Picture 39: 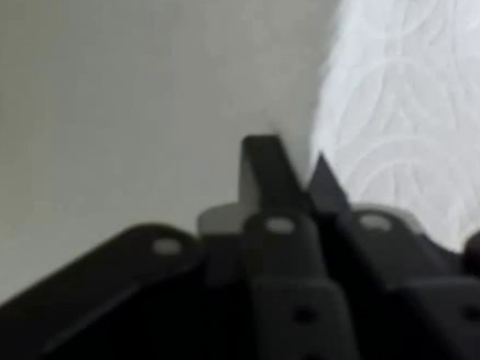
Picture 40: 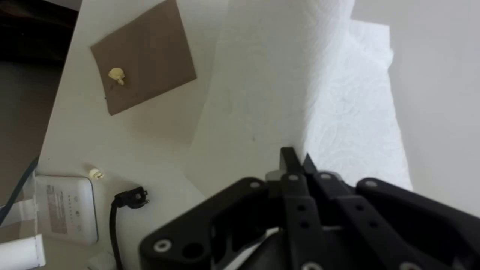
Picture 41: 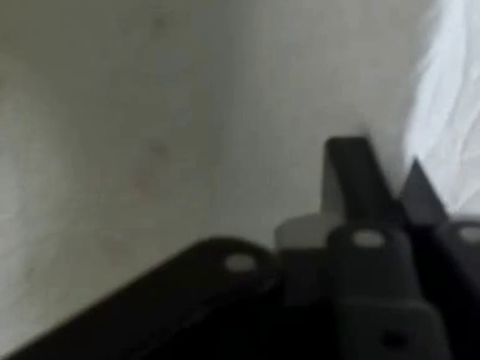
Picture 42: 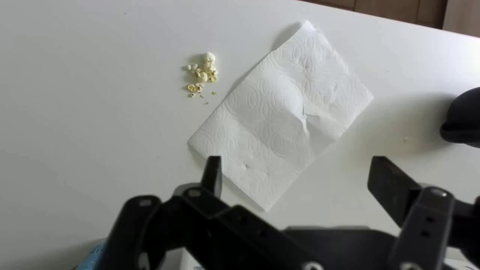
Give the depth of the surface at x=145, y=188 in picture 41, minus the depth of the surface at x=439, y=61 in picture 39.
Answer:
-7 centimetres
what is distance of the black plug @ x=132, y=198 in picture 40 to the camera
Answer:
38 centimetres
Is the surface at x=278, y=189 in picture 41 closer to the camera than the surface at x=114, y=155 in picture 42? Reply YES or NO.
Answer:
YES
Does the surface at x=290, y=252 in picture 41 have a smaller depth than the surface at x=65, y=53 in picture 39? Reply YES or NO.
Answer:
YES
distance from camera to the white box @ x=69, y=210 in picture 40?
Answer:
47 centimetres
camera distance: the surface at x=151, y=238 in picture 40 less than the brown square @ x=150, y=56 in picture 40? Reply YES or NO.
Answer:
YES
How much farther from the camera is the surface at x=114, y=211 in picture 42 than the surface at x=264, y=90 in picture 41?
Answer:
26 centimetres
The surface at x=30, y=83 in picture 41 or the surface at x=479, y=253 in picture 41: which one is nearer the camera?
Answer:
the surface at x=479, y=253 in picture 41
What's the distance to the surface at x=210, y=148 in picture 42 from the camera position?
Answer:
44 centimetres
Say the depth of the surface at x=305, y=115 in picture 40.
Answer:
16 centimetres
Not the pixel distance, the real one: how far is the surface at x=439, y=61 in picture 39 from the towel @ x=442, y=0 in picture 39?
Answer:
2 centimetres
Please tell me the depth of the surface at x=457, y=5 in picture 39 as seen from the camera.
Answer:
24 centimetres
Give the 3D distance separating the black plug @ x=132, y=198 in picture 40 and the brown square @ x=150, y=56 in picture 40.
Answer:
19 centimetres
